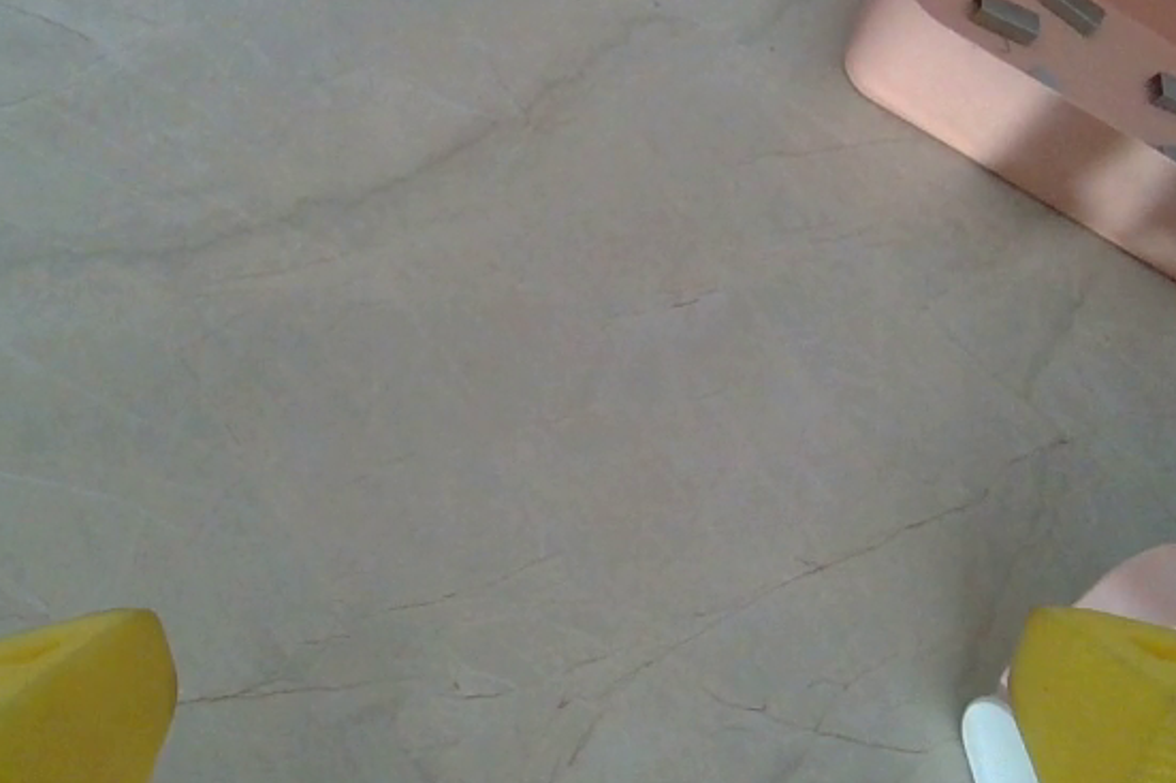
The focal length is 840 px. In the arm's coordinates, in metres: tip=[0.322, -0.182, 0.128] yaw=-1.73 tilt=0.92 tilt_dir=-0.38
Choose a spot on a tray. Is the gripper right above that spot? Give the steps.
Tray: at (1025, 144)
Spot straight below the gripper: (456, 692)
Offset right in the picture ≈ 0.171 m
Offset up in the picture ≈ 0.162 m
Picture right, in the arm's axes = (cos(yaw), sin(yaw)) = (cos(-1.73), sin(-1.73)) = (-0.159, -0.987)
Picture up, in the arm's axes = (-sin(yaw), cos(yaw)) = (0.987, -0.159)
Move = offset right × picture right + offset up × picture up = 0.171 × (-0.159, -0.987) + 0.162 × (0.987, -0.159) = (0.133, -0.195) m
Target = tip + move = (0.322, -0.182) + (0.133, -0.195) = (0.455, -0.377) m
Length of the move = √(0.133² + (-0.195)²) = 0.236 m
Lined up (within 0.02 m)? 0.236 ≥ 0.02, so no
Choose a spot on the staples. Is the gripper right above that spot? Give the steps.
Staples: at (1006, 18)
Spot straight below the gripper: (456, 692)
Offset right in the picture ≈ 0.191 m
Offset up in the picture ≈ 0.232 m
Picture right, in the arm's axes = (cos(yaw), sin(yaw)) = (cos(-1.73), sin(-1.73)) = (-0.159, -0.987)
Picture up, in the arm's axes = (-sin(yaw), cos(yaw)) = (0.987, -0.159)
Move = offset right × picture right + offset up × picture up = 0.191 × (-0.159, -0.987) + 0.232 × (0.987, -0.159) = (0.199, -0.225) m
Target = tip + move = (0.322, -0.182) + (0.199, -0.225) = (0.521, -0.407) m
Length of the move = √(0.199² + (-0.225)²) = 0.300 m
Lined up (within 0.02 m)? 0.300 ≥ 0.02, so no
